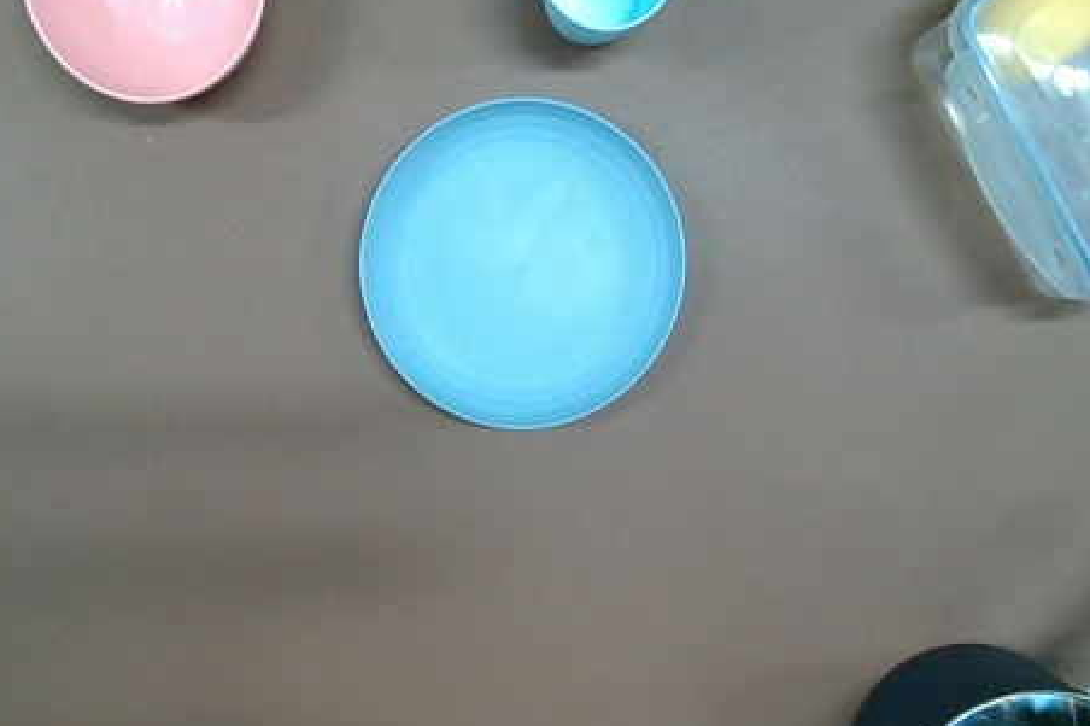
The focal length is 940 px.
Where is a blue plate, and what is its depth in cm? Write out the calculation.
Position in the image: (524, 261)
Edge pixels: (406, 382), (639, 148)
Apparent size = sqrt((639 - 406)**2 + (382 - 148)**2) = 330 px
Physical size ~ 20.4 cm
Depth = focal length * physical size / apparent size = 940 * 20.4 / 330 = 58.1 cm
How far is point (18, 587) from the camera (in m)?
0.637
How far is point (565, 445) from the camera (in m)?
0.615
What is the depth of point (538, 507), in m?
0.623
